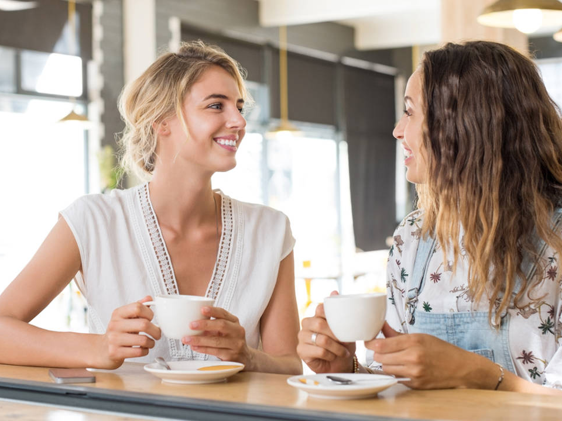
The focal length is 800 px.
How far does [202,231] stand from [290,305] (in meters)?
0.30

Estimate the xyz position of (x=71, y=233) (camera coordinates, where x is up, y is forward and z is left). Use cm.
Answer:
(-6, 197, 51)

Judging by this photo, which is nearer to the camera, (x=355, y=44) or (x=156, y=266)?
(x=156, y=266)

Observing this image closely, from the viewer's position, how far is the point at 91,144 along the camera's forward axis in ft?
27.9

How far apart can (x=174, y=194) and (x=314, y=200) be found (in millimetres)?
9397

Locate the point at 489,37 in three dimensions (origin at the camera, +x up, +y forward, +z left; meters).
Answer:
(1.02, 4.68, -1.23)

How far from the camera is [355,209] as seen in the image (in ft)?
39.8

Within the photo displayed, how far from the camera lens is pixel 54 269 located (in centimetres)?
189

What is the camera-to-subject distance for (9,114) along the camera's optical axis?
7676mm

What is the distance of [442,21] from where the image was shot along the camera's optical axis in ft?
15.7

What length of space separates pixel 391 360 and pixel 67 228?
3.28 feet

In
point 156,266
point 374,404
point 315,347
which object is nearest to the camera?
point 374,404

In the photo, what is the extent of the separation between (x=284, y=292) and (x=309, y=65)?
9.28 metres

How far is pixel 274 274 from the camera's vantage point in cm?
208

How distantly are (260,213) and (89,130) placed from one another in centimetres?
668

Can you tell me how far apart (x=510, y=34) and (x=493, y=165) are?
11.5 ft

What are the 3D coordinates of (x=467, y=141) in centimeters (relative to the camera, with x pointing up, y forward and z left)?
(14, 164, -38)

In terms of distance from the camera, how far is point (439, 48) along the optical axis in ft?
5.66

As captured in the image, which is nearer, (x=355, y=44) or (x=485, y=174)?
(x=485, y=174)

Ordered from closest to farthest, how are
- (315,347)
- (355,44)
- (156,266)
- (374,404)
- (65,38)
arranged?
(374,404)
(315,347)
(156,266)
(65,38)
(355,44)

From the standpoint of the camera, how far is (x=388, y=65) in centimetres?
1272

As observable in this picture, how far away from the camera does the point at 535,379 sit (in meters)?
1.58
